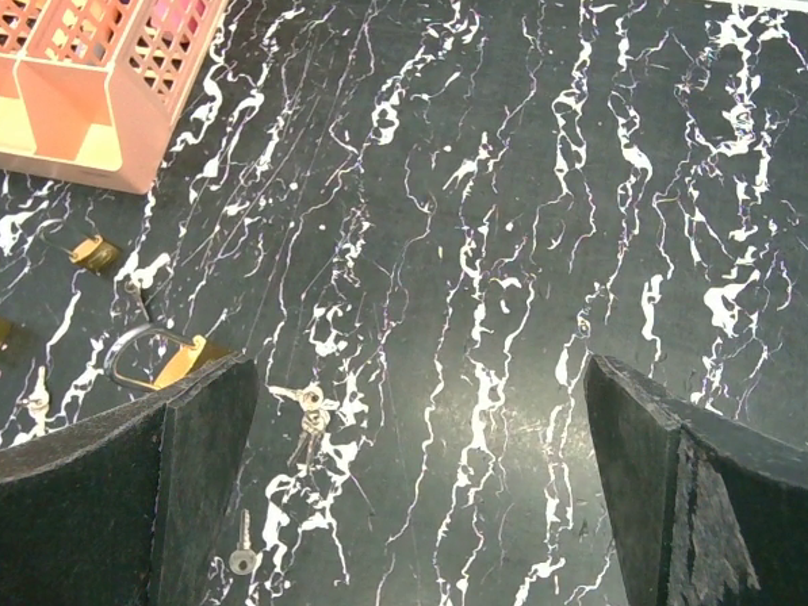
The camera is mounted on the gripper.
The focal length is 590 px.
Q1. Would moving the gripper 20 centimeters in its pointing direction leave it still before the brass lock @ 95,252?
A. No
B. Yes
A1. B

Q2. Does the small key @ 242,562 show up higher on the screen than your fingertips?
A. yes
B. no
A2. B

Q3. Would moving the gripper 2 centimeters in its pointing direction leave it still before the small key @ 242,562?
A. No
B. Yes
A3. B

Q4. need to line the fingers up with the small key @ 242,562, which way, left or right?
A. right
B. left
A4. B

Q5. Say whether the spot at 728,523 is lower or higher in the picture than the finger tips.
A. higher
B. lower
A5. B

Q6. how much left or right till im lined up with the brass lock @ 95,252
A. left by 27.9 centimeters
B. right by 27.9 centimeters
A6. A

